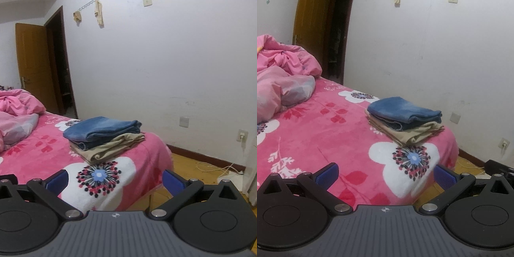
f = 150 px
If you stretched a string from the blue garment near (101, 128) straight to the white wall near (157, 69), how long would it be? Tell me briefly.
90 centimetres or so.
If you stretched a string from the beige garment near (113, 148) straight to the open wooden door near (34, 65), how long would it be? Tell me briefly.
248 centimetres or so.
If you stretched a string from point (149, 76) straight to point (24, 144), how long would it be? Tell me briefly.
108 centimetres or so.
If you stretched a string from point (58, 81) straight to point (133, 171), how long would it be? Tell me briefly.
304 centimetres or so.
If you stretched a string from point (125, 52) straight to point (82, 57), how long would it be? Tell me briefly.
71 centimetres or so.
